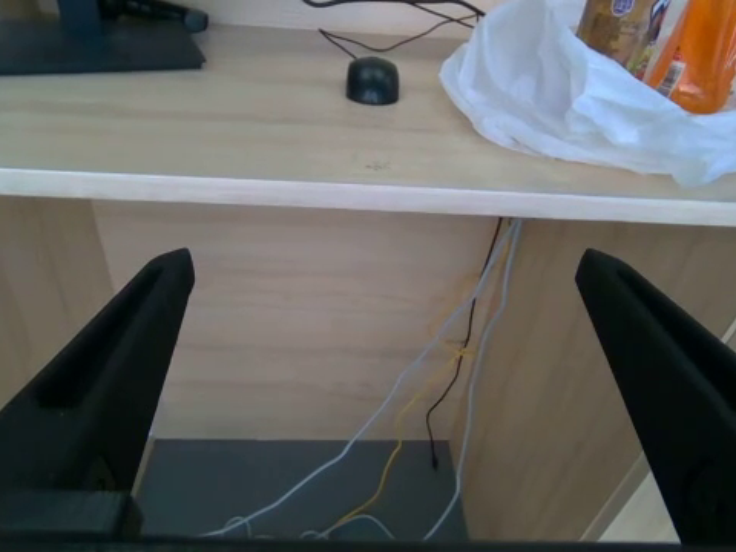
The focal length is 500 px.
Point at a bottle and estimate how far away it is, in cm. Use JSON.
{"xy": [692, 75], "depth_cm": 43.5}
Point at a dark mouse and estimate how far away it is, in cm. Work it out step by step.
Location: (371, 77)
Endpoints: (347, 81), (397, 81)
Span in the image = 397 - 347 = 50 px
Actual span ≈ 4.6 cm
Depth = focal length × actual span / span in the image = 500 × 4.6 / 50 = 46.0 cm
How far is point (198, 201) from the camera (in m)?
0.335
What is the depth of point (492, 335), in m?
0.953
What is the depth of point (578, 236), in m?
0.671
